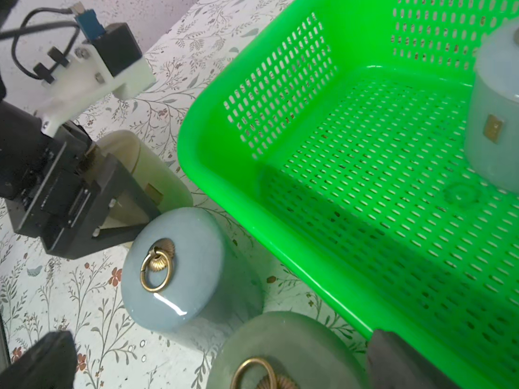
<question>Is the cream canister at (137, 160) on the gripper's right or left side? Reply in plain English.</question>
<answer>For the cream canister at (137, 160), it's left.</answer>
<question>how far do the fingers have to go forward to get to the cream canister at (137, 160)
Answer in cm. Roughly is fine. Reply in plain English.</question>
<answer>Approx. 16 cm.</answer>
